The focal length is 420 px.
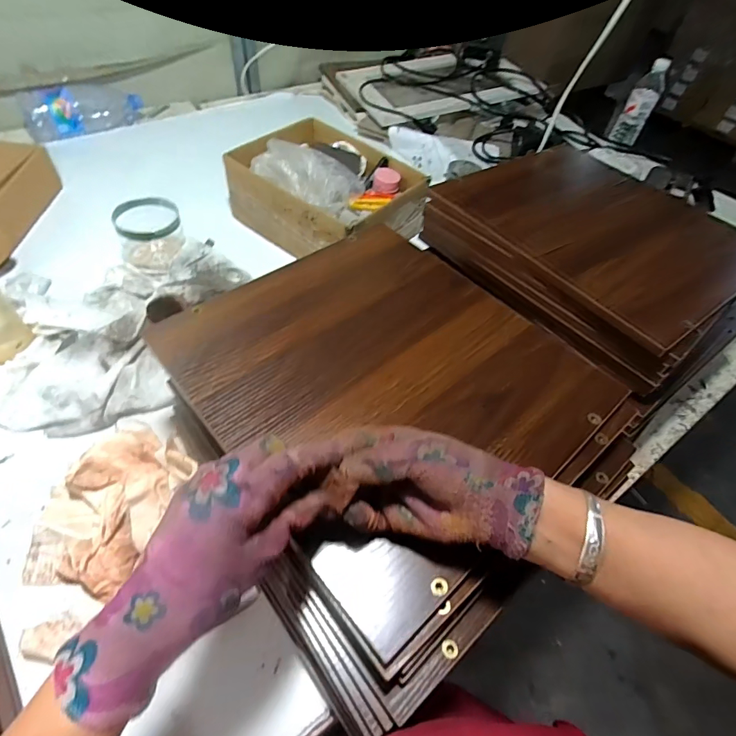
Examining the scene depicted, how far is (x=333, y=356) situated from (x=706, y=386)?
676mm

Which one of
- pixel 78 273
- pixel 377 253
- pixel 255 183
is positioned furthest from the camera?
pixel 78 273

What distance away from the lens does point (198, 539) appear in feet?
0.730

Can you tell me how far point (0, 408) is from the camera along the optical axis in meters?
0.565

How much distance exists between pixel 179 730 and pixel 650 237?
779mm

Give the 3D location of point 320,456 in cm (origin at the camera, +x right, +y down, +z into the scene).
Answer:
(-3.0, 5.6, 26.5)

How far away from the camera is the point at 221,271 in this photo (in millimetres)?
763

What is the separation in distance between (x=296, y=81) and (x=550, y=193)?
1.087m

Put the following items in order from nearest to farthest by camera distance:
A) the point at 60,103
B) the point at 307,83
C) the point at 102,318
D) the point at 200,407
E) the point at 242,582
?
the point at 242,582, the point at 200,407, the point at 102,318, the point at 60,103, the point at 307,83

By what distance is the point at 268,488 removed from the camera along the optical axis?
24.0 centimetres

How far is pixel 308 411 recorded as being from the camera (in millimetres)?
391

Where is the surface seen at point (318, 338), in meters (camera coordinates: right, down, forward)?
(-0.052, -0.031, 0.446)

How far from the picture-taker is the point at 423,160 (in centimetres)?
110.1

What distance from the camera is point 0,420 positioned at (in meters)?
0.561

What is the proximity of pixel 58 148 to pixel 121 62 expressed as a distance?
11.17 inches

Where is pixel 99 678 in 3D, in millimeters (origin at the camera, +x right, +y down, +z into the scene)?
(-127, 148, 201)

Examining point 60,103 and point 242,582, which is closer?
point 242,582

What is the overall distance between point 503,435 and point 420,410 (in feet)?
0.264

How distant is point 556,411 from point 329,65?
1390mm

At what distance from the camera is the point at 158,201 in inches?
28.52

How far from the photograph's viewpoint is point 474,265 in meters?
0.611

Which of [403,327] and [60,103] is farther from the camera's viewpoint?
[60,103]

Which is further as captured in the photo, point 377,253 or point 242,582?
point 377,253
